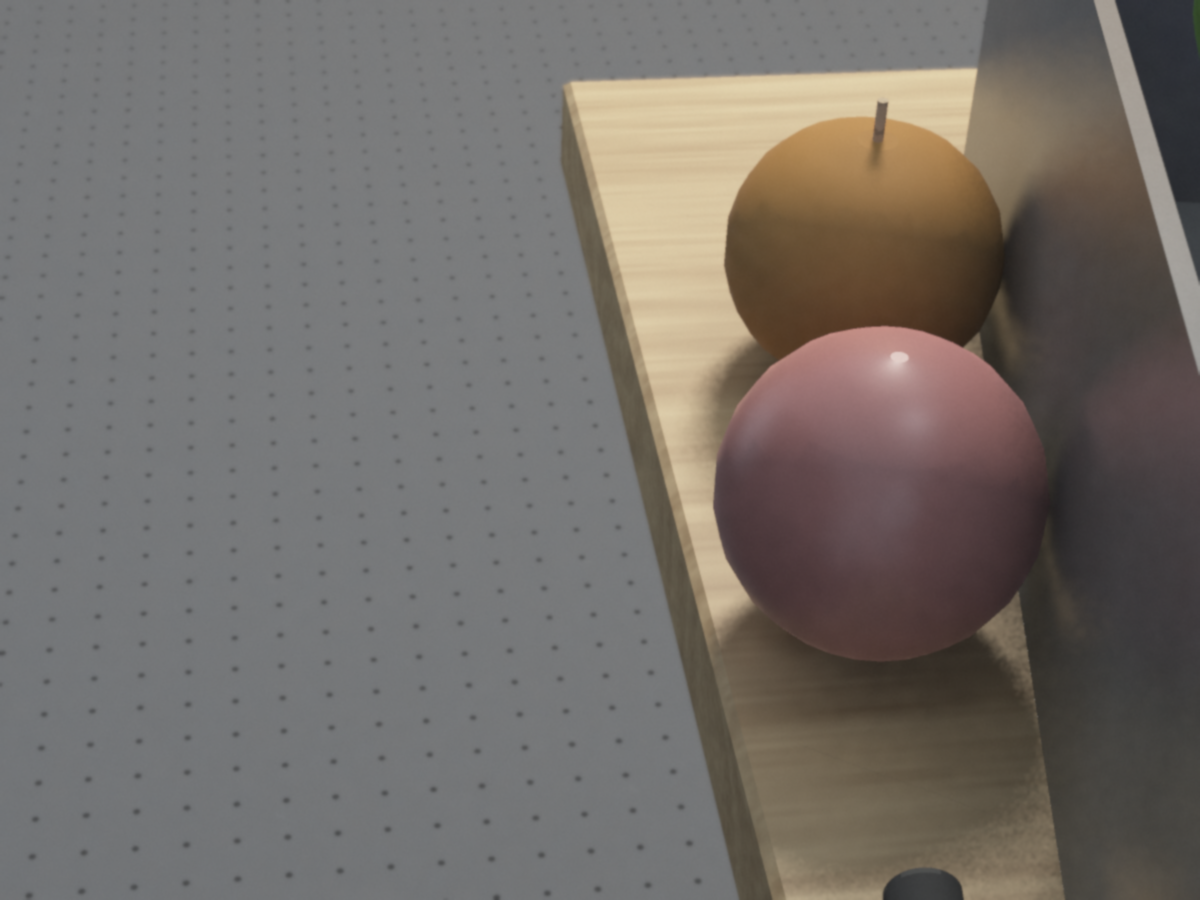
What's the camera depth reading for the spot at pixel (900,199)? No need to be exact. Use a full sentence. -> In this image, the depth of the spot at pixel (900,199) is roughly 49 centimeters.
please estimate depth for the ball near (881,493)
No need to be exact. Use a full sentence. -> The photo places the ball near (881,493) at a depth of 41 centimeters.
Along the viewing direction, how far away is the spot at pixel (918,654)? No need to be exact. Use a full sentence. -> The spot at pixel (918,654) sits 43 centimeters from the camera.
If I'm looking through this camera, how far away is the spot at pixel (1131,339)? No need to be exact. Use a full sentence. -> The camera is separated from the spot at pixel (1131,339) by 38 centimeters.
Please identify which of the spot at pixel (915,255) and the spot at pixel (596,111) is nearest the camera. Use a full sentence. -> Comparing the spot at pixel (915,255) and the spot at pixel (596,111), the smaller distance from the camera belongs to the spot at pixel (915,255).
